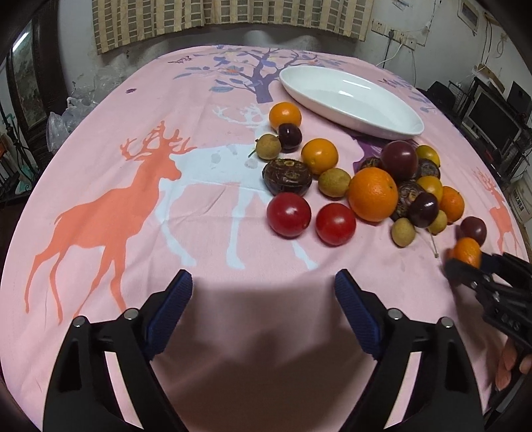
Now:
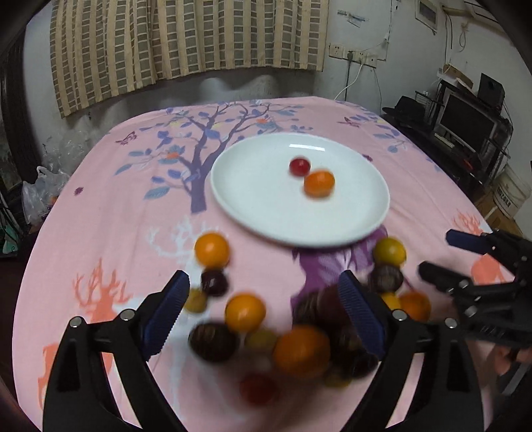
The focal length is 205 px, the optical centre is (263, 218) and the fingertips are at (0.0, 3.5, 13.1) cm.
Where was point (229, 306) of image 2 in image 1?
[306, 146]
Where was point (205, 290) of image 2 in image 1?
[281, 137]
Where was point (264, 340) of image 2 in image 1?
[339, 175]
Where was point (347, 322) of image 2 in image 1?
[407, 174]
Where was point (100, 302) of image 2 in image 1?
[158, 150]
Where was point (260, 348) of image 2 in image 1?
[336, 182]
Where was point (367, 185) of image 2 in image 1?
[405, 116]
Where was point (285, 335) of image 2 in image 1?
[360, 170]
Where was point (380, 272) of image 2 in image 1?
[422, 164]
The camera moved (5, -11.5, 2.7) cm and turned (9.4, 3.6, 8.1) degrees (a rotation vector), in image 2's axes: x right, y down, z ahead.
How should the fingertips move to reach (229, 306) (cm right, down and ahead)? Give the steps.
Same point in image 1: (306, 146)
Lens distortion: too large to triangulate
Estimated depth ≈ 15.6 cm
Right of the camera ≈ -2.8 cm
Down from the camera ≈ 7.2 cm
From the fingertips = (right, down, depth) − fingertips = (-2.8, 7.2, 15.6) − (0.0, 3.5, 13.1) = (-2.8, 3.7, 2.5) cm
Between the fingers? no
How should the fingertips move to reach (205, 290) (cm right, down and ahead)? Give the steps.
Same point in image 1: (281, 137)
Lens distortion: too large to triangulate
Estimated depth ≈ 17.5 cm
Right of the camera ≈ -5.3 cm
Down from the camera ≈ 6.6 cm
From the fingertips = (right, down, depth) − fingertips = (-5.3, 6.6, 17.5) − (0.0, 3.5, 13.1) = (-5.3, 3.1, 4.4) cm
Between the fingers? no
